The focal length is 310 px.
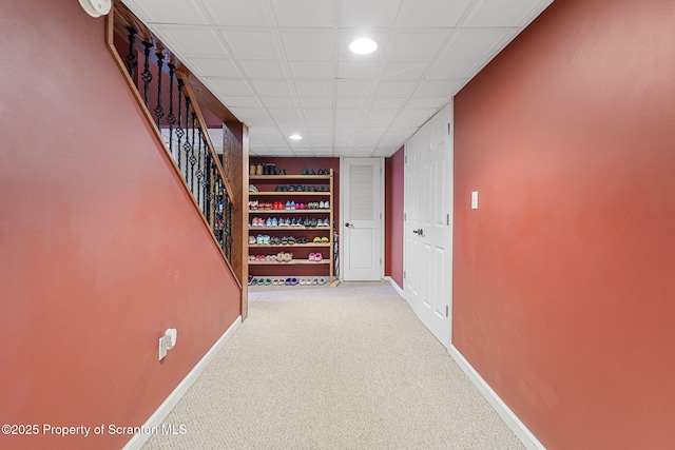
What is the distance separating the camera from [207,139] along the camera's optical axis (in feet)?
8.45

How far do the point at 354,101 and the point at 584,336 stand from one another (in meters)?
2.17

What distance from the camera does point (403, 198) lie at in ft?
14.3

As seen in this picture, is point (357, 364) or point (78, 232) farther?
point (357, 364)

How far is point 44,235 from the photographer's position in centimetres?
103

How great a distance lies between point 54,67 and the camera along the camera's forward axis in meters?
1.06

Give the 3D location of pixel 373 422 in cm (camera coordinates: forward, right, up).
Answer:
(173, 21, -111)

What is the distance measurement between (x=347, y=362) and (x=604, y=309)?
178cm

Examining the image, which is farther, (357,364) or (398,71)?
(357,364)

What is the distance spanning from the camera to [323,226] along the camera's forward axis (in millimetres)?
5156

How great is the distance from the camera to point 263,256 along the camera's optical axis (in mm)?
5211

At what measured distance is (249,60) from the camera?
1.90m

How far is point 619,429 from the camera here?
3.47 feet

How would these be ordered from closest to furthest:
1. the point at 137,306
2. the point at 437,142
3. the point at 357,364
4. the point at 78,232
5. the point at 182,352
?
the point at 78,232 < the point at 137,306 < the point at 182,352 < the point at 357,364 < the point at 437,142

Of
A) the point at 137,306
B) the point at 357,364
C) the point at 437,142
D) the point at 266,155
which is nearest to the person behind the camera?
the point at 137,306

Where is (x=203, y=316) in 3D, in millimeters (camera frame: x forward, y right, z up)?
(2330, -1020, -696)

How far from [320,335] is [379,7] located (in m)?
2.62

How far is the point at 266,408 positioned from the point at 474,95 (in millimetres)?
2466

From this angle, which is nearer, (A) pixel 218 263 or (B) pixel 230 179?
(A) pixel 218 263

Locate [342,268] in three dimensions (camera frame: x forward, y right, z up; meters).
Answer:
(5.31, 0.08, -0.75)

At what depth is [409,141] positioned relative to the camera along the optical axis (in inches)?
154

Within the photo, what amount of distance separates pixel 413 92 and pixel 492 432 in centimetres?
228

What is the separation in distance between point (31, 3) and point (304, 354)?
8.20 feet
